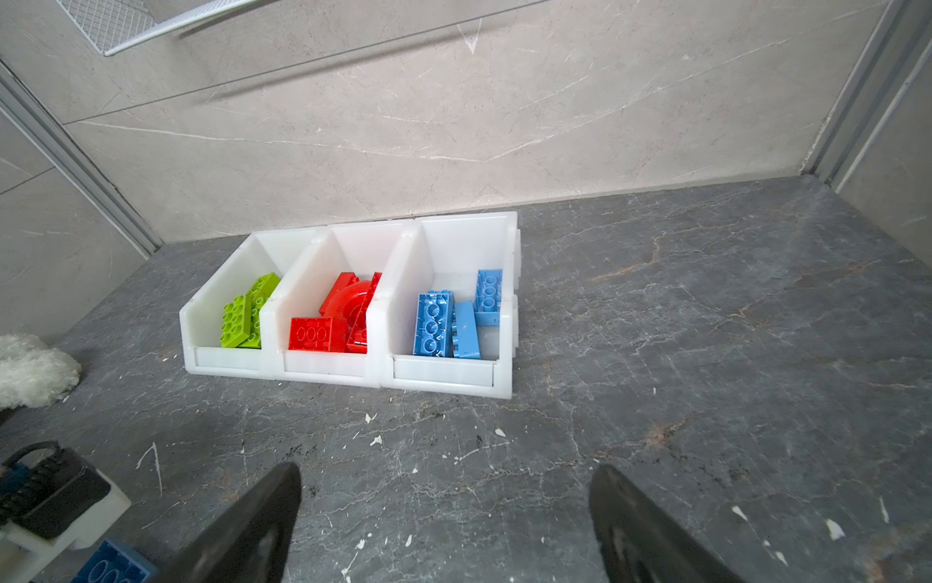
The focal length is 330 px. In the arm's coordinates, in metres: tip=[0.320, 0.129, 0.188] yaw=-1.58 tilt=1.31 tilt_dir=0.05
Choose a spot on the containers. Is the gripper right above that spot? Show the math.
Containers: pixel (348, 372)
Where the gripper would land: below the image
Error right in the image ≈ -0.120 m
Error up in the image ≈ 0.146 m
Image right, in the arm's axes = (cos(yaw), sin(yaw)) = (cos(-1.58), sin(-1.58)) = (-0.009, -1.000)
Image up, in the arm's axes = (-sin(yaw), cos(yaw)) = (1.000, -0.009)
Move = error right * image right + error up * image up = -0.120 * (-0.009, -1.000) + 0.146 * (1.000, -0.009) = (0.147, 0.119) m
New position = tip + move = (0.320, 0.129) + (0.147, 0.119) = (0.467, 0.248) m
Length of the move = sqrt(0.147^2 + 0.119^2) = 0.189 m
Lined up (within 0.02 m)? 0.189 >= 0.02, so no
